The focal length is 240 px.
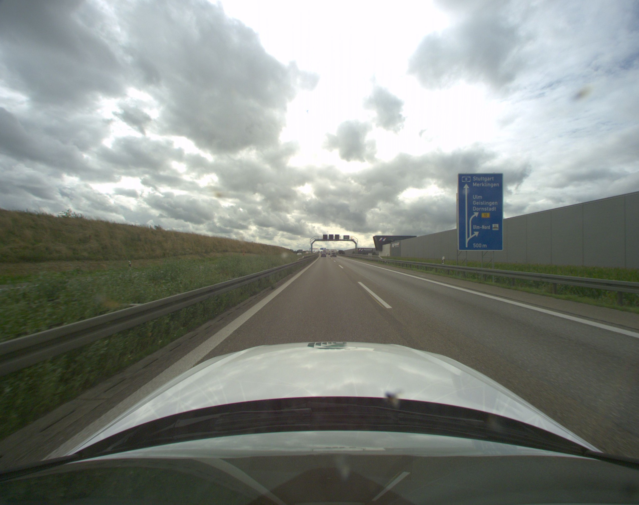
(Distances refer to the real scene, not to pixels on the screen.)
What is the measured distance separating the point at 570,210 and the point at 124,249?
8637cm

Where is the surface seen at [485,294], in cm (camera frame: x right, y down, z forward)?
(580, 155, 860)

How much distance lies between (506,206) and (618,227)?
174ft

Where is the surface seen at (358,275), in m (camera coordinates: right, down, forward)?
(2.43, 1.67, 16.70)

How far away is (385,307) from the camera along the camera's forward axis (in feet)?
22.0

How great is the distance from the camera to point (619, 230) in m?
46.8

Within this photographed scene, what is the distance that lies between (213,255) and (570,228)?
267ft

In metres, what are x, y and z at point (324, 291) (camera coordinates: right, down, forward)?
(0.02, 1.62, 9.68)

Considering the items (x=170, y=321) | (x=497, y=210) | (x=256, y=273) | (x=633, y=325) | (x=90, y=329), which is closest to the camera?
(x=90, y=329)

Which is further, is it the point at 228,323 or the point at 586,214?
the point at 586,214

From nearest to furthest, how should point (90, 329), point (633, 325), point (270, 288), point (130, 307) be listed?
point (90, 329) → point (130, 307) → point (633, 325) → point (270, 288)

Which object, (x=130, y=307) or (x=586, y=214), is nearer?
(x=130, y=307)

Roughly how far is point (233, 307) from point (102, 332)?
4047mm

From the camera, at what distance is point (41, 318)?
2.80m

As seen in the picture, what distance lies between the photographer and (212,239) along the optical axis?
5909cm

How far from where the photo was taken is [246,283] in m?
8.38

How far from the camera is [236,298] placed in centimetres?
738

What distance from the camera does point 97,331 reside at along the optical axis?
297cm

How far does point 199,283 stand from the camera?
18.5 feet

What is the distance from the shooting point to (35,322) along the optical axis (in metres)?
2.77

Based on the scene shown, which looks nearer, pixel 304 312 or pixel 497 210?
pixel 304 312

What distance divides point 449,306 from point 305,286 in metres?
6.40

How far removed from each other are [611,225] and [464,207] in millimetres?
55786
